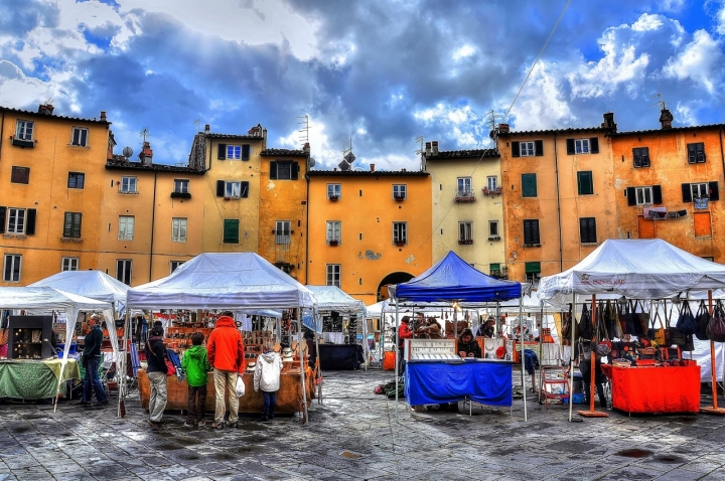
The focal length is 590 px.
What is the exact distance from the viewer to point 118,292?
1705 cm

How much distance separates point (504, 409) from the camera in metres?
11.8

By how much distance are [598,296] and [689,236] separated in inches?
865

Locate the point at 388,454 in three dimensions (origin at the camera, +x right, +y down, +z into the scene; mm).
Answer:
(348, 2901, 7980)

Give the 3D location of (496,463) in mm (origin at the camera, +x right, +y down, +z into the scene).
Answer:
(1688, 2801, 7391)

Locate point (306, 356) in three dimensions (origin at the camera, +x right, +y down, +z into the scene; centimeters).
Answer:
(-114, 236, 1195)

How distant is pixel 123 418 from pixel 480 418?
6524 mm

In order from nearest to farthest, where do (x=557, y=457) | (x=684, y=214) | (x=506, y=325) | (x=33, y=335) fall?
(x=557, y=457)
(x=33, y=335)
(x=506, y=325)
(x=684, y=214)

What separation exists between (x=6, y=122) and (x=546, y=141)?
31367 mm

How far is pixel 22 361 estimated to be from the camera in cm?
1247

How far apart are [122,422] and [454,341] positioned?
6.38m

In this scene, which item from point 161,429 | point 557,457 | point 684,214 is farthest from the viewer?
point 684,214

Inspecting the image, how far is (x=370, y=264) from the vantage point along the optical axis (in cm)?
3656

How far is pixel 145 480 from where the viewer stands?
659 centimetres

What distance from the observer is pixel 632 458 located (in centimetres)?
757

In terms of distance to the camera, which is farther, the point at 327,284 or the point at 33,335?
the point at 327,284

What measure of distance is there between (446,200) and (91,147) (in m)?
21.6

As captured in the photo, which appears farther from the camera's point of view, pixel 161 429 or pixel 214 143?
pixel 214 143

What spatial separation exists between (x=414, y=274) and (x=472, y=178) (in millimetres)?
7016

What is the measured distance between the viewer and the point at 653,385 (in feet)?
35.1

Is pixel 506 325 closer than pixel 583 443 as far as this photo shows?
No

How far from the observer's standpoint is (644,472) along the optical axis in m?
6.89

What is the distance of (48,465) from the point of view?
7.17 meters
